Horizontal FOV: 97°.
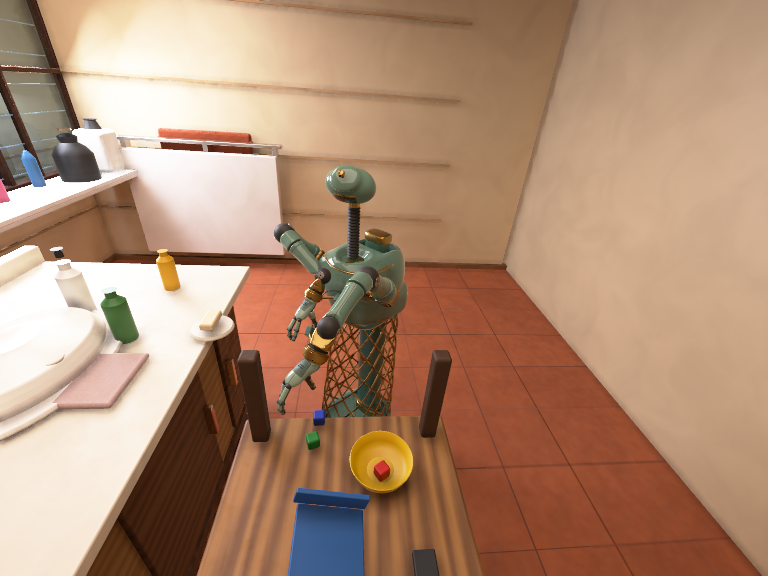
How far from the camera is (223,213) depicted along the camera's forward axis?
318.3 centimetres

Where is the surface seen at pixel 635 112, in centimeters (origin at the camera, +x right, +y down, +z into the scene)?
(160.7, -112.2, 218.4)

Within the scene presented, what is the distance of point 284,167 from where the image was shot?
321.8 cm

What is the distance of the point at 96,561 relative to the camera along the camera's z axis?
0.832 m

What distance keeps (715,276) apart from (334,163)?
2.844 metres

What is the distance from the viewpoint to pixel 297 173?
325.5 cm

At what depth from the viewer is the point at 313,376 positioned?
229.8cm

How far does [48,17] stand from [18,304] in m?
2.648

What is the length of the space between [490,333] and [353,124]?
2.200m

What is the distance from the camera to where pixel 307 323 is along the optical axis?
2.798 metres

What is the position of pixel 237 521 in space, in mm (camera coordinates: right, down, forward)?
(-335, 534, 781)

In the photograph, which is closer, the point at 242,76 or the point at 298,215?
the point at 242,76

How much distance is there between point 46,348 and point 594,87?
11.262 ft

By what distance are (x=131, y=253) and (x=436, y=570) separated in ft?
13.196

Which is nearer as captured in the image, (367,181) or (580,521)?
(367,181)

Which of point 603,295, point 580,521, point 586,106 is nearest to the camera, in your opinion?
point 580,521

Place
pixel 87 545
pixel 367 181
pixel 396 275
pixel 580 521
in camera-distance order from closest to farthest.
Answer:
1. pixel 87 545
2. pixel 367 181
3. pixel 396 275
4. pixel 580 521

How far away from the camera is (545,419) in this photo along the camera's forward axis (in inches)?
83.54

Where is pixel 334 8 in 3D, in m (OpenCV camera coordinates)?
(-0.382, -2.154, 2.634)

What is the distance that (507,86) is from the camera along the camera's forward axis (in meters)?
3.023

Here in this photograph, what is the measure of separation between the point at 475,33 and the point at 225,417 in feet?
10.928

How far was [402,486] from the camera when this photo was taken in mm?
876

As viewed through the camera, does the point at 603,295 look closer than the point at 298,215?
Yes
